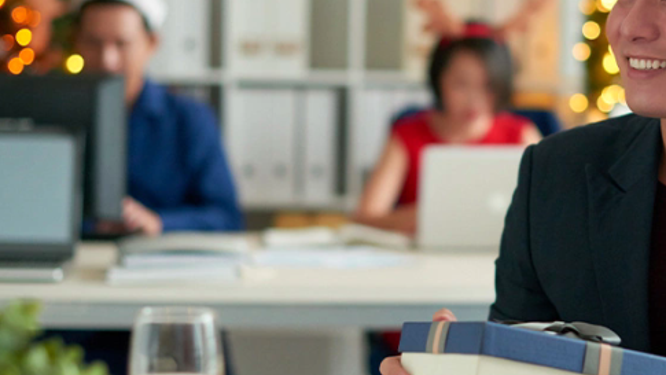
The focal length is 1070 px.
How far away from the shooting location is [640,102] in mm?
1256

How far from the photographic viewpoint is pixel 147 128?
3.24 meters

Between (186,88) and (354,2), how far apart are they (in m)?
0.76

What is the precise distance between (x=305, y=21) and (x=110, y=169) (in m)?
1.93

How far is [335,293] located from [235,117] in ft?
7.24

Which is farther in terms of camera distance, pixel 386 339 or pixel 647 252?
pixel 386 339

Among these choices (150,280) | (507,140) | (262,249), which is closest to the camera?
(150,280)

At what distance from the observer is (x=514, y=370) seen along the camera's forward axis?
90cm

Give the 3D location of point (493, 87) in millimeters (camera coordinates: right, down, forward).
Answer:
(522, -326, 3456)

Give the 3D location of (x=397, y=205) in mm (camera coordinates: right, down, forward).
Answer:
(214, 59, 3544)

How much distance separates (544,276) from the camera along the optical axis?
53.6 inches

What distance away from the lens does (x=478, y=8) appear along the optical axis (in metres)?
4.16

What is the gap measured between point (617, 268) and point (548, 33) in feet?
9.83

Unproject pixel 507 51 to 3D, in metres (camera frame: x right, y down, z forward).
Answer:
(0.57, -0.45, 3.48)

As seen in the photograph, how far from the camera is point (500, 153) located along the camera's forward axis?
2.55 metres

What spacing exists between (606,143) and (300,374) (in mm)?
3056

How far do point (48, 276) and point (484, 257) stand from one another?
1.02 meters

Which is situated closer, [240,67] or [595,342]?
[595,342]

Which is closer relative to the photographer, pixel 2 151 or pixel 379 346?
pixel 2 151

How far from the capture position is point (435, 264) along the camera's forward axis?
244cm

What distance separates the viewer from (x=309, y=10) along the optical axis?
4448 mm

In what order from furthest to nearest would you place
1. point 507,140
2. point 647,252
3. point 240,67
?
1. point 240,67
2. point 507,140
3. point 647,252

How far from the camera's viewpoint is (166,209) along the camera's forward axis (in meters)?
3.23
